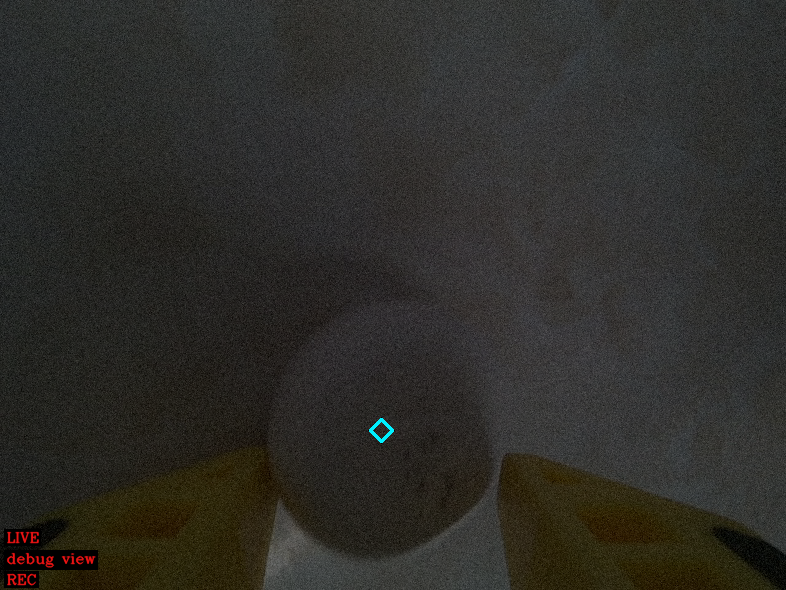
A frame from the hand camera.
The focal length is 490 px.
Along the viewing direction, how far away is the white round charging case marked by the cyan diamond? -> 3.3 inches.
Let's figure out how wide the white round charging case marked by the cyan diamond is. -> 1.6 inches.
